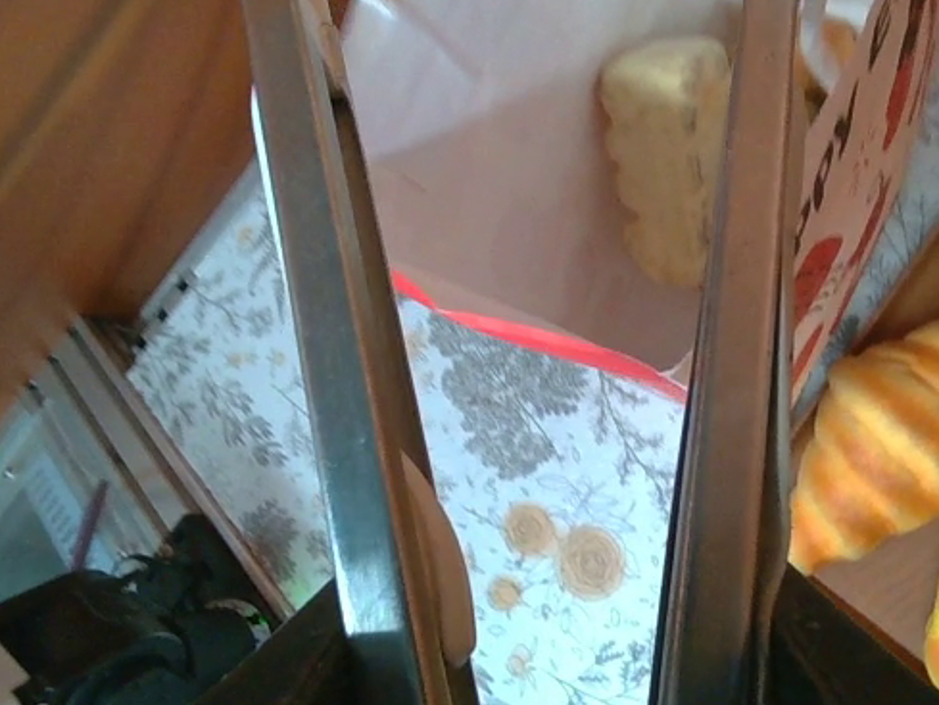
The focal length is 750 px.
Which side of the frame should the arm head for if it wants to avoid the fake bread at pixel (669, 156): left or right? left
Which side of the frame should the arm head for if it wants to touch the fake bread at pixel (669, 156): right or left? right
